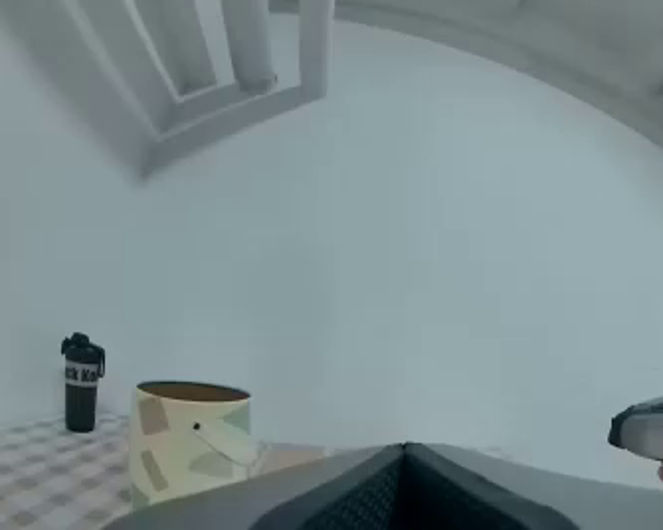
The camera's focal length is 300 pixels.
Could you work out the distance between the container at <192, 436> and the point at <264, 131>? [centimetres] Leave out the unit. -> 94.1
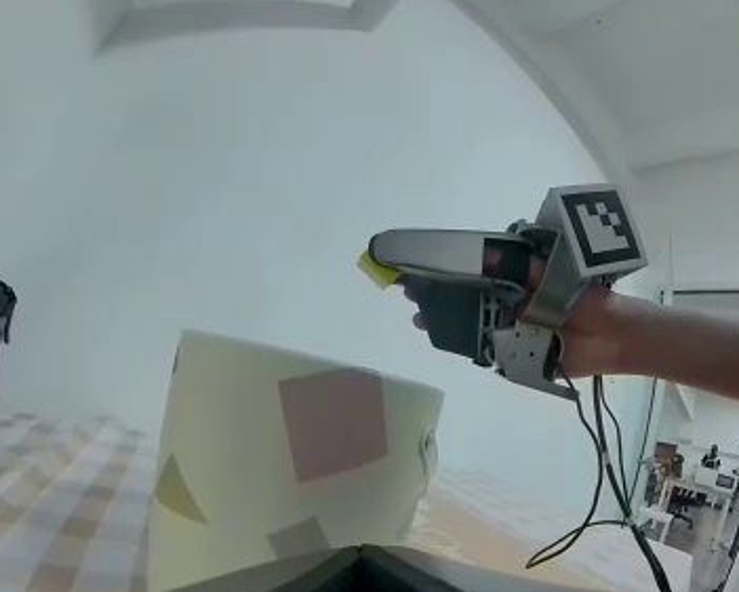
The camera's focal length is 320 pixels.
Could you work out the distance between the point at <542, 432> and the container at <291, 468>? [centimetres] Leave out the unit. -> 124.9
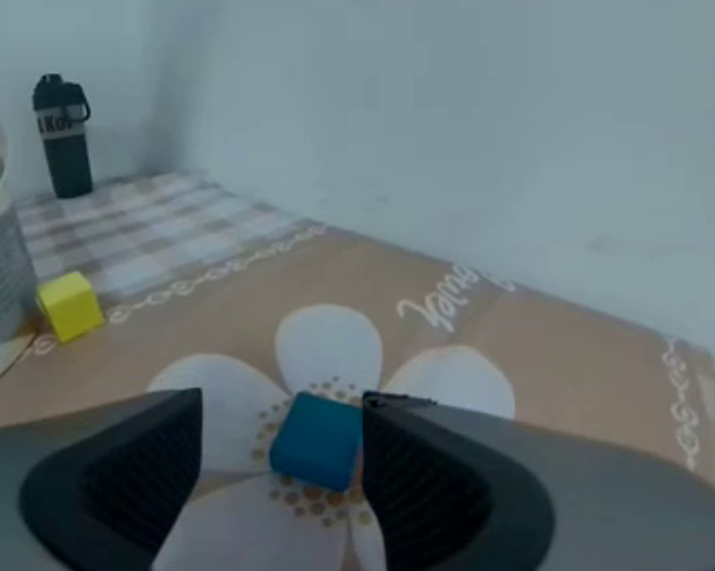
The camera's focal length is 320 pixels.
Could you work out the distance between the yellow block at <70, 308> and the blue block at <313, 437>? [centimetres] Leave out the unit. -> 15.8
